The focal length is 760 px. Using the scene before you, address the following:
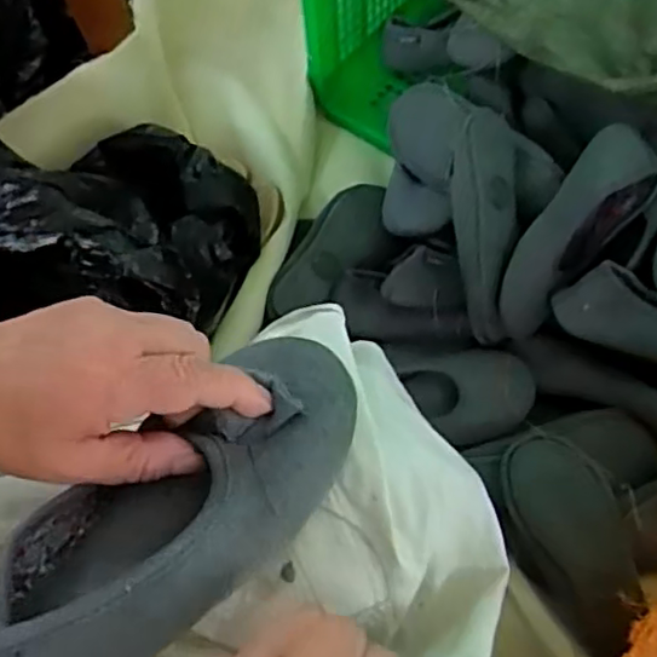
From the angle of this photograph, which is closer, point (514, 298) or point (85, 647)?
point (85, 647)

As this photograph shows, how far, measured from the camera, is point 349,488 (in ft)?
1.196

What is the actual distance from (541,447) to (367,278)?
26.4cm

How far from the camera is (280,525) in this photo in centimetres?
33.0

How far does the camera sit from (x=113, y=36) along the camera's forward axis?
0.830 meters

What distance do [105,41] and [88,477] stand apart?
63.1 cm

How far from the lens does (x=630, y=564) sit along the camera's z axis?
71.0 cm

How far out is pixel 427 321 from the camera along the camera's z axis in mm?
843

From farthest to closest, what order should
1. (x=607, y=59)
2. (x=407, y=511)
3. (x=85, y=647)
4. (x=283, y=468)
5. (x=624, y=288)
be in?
(x=607, y=59) → (x=624, y=288) → (x=407, y=511) → (x=283, y=468) → (x=85, y=647)

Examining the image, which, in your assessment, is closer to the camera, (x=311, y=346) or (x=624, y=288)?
(x=311, y=346)

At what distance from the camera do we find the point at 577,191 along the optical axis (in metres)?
0.784

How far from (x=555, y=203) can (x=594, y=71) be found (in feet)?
0.499

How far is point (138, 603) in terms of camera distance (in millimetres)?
304

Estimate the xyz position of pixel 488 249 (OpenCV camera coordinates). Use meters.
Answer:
(0.171, -0.083, 0.811)

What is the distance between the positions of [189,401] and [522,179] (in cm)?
59.5

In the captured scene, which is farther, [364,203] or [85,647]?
[364,203]

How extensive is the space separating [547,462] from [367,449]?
17.14 inches

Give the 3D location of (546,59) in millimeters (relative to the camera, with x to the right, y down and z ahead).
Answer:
(244, -300, 862)

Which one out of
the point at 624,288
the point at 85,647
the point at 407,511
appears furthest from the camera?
the point at 624,288

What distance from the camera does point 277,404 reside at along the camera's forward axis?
0.354 meters

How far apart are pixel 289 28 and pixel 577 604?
861 millimetres

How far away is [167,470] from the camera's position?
350 mm

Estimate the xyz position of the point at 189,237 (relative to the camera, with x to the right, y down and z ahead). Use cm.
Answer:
(-14.2, -9.2, 79.2)
